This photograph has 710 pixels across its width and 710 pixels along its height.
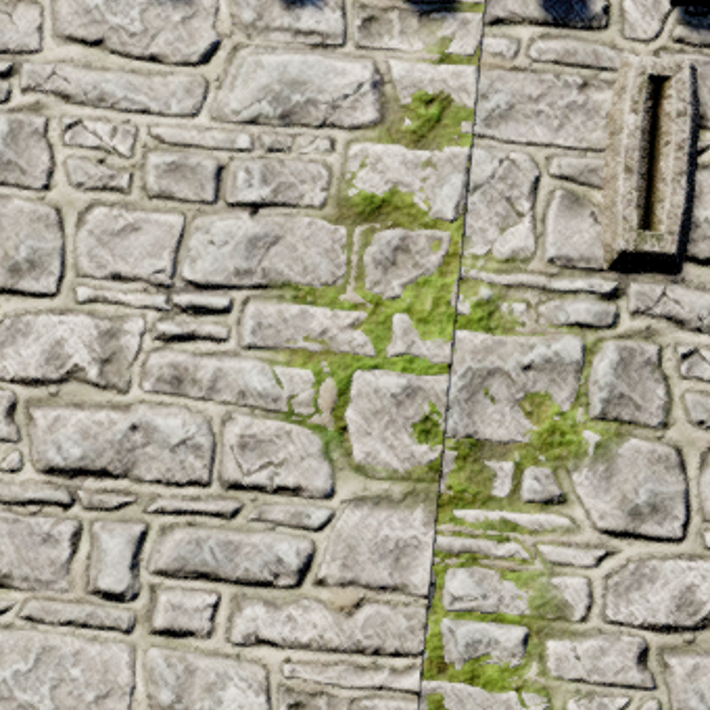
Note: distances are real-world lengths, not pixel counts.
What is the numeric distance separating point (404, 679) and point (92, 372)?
3139 mm

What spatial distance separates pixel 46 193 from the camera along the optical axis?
18.4 ft

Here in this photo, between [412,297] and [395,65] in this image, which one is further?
[395,65]

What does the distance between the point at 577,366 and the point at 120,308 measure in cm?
334

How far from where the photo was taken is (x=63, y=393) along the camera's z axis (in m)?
5.28

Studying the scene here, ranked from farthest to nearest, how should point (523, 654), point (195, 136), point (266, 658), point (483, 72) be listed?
point (195, 136) → point (483, 72) → point (266, 658) → point (523, 654)

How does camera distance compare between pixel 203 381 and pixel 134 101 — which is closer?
pixel 203 381

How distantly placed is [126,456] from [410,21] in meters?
3.81

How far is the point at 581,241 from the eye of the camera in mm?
4694

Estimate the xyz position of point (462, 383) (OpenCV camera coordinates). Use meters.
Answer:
(0.78, 0.21, 4.67)

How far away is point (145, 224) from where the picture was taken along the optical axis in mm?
5408

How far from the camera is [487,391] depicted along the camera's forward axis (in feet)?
15.2

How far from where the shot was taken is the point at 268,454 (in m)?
4.89

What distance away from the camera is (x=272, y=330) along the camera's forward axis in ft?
16.6

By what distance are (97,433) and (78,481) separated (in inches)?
14.4

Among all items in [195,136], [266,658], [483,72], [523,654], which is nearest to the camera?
[523,654]

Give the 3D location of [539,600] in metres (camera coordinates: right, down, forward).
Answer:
(1.27, 1.68, 4.27)

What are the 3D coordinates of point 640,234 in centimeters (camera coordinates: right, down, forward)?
(198, -82, 448)

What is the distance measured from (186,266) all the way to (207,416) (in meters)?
1.12

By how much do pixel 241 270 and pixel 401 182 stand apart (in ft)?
4.38

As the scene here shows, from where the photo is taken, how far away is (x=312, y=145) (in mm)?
5273

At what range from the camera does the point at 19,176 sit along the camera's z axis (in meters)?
5.68

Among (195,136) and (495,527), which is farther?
(195,136)
